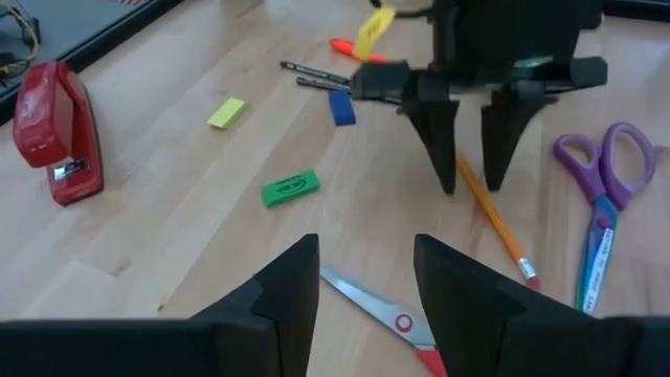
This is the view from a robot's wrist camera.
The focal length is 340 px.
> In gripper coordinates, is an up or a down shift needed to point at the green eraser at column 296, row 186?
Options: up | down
down
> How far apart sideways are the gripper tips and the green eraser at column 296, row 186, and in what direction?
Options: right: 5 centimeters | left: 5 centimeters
left: 5 centimeters
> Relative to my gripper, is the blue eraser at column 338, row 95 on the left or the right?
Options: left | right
left
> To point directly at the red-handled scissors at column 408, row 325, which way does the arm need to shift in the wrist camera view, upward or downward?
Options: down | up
down
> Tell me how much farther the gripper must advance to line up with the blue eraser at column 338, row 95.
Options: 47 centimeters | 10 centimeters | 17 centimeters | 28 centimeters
28 centimeters
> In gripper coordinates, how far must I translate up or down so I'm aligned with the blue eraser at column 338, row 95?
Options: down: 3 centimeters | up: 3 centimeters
up: 3 centimeters
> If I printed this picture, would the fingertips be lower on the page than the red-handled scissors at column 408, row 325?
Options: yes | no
no
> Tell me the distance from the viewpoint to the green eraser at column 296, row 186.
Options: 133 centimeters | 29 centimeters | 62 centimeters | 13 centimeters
29 centimeters
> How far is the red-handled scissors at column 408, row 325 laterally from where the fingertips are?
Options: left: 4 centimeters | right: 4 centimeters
right: 4 centimeters
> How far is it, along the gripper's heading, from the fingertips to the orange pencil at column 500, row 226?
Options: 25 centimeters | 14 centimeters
14 centimeters
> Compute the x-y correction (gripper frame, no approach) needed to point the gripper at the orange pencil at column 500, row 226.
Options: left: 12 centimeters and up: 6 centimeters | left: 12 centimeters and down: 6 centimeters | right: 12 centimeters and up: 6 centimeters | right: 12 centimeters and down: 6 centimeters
right: 12 centimeters and down: 6 centimeters
